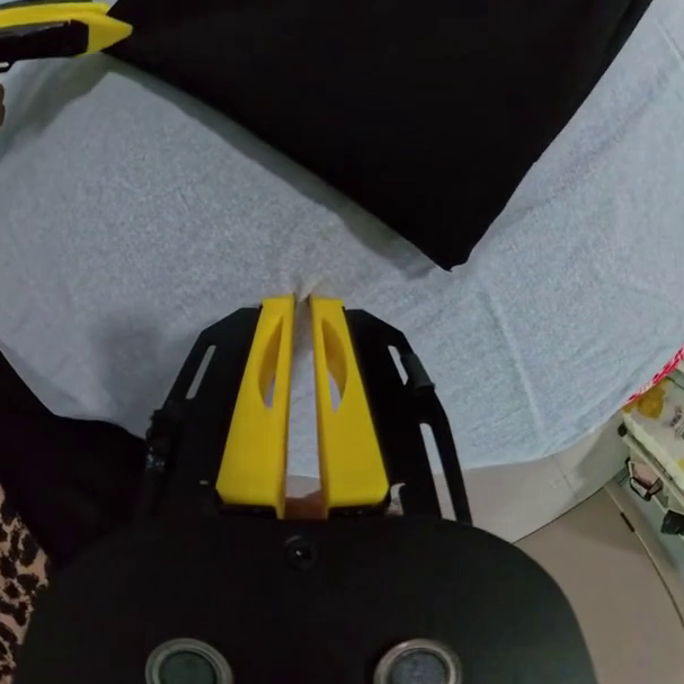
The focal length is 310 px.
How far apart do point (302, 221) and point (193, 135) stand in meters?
0.094

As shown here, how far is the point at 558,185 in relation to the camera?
16.3 cm

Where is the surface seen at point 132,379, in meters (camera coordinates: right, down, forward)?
(-0.177, 0.034, 0.229)

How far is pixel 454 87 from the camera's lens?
138 mm

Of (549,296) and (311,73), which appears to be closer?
(311,73)

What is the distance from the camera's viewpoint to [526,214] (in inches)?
6.78

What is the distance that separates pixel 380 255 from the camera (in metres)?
0.187

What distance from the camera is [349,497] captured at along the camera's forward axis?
64 mm

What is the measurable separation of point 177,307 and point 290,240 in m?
0.096

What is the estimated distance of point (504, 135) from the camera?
0.485 ft

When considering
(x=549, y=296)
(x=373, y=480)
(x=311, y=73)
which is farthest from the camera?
(x=549, y=296)

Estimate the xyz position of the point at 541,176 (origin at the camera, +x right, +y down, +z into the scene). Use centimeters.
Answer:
(13.0, -10.1, 16.2)

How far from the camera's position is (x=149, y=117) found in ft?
0.501

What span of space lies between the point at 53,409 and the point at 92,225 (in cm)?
22.9

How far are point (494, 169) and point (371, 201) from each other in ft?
0.251

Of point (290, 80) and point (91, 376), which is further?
point (91, 376)

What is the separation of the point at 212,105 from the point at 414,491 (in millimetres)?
218

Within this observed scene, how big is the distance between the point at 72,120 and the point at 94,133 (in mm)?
32

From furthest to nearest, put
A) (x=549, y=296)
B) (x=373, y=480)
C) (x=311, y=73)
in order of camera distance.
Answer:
(x=549, y=296)
(x=311, y=73)
(x=373, y=480)

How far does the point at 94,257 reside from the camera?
190mm

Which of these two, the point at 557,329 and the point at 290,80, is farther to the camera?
the point at 557,329

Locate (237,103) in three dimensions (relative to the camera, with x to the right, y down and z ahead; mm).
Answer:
(-59, -141, 146)

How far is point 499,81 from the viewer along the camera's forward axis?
13.4cm
